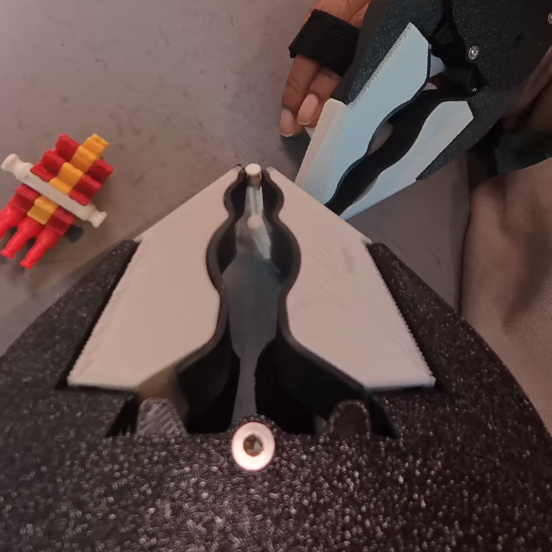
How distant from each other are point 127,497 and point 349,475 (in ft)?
0.094

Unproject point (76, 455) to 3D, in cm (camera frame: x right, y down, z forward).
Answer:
(-2.8, 2.4, 5.5)

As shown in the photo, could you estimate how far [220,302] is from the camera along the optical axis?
8.1 centimetres

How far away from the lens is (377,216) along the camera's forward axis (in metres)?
0.244

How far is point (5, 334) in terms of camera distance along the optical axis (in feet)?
0.376

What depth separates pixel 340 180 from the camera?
0.167 m

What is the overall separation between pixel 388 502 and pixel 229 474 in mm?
20

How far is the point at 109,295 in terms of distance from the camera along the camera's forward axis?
81 mm

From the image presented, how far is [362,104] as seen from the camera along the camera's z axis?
0.148 m

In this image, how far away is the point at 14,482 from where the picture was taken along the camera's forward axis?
0.182 feet

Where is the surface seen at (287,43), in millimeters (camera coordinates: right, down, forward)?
(7, -151, 216)

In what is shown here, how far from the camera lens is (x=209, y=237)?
0.317 ft

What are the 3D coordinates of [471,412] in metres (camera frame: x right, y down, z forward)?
(0.032, 0.021, 0.067)

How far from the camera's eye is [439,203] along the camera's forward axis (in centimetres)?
30.0
